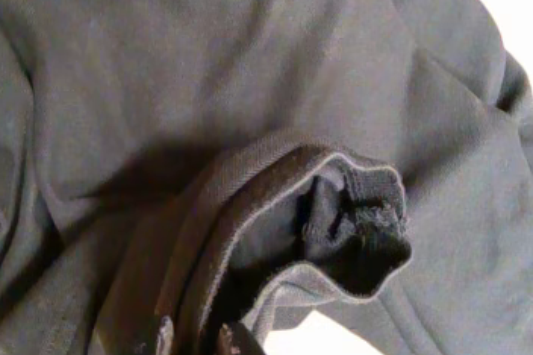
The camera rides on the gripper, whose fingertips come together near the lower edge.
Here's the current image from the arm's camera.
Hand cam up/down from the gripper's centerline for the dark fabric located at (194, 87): Up
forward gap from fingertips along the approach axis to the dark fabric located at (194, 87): 12.2 centimeters
